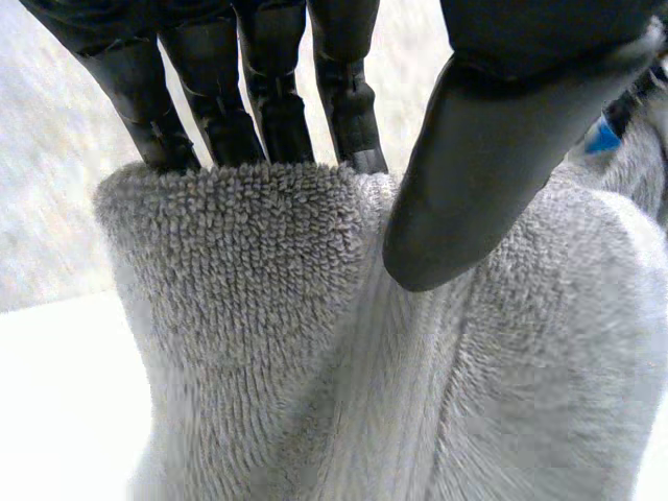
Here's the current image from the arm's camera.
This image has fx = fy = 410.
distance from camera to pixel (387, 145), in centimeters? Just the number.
83.2

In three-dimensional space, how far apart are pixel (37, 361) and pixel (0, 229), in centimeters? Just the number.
20.9

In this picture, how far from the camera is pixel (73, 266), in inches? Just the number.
21.7

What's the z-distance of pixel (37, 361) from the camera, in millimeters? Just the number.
398

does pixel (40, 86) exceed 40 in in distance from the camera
no

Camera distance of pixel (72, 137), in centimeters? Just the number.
52.5

